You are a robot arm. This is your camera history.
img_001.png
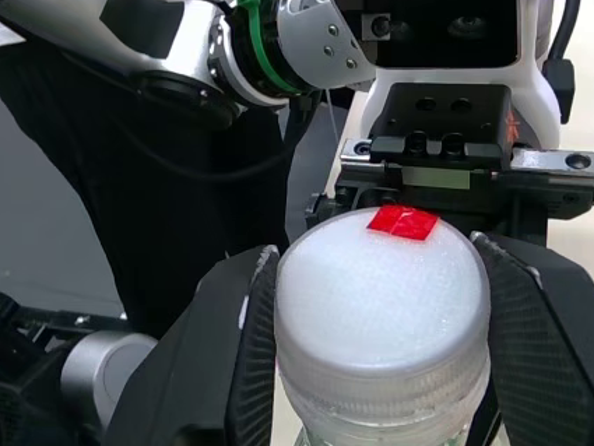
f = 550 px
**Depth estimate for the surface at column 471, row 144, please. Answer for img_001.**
13.9 centimetres

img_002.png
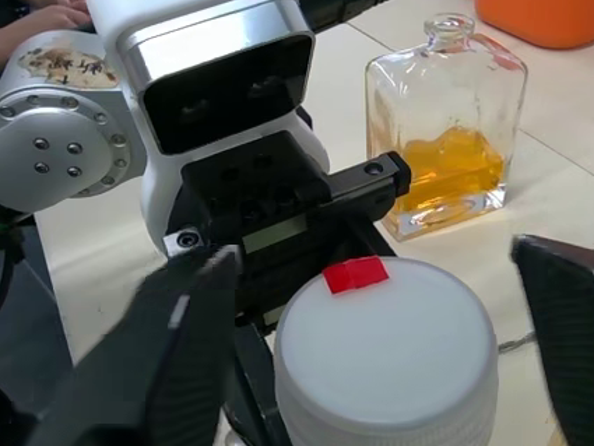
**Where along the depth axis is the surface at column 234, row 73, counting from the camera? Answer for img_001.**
29.6 centimetres

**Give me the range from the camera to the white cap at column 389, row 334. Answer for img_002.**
9.2 centimetres

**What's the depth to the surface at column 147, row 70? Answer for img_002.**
11.0 centimetres

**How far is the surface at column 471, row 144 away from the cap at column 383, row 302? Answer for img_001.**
6.9 centimetres

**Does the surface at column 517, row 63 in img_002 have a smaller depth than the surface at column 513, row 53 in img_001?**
No

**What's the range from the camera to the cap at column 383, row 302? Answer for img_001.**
8.7 centimetres

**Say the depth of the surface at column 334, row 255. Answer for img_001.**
9.8 centimetres

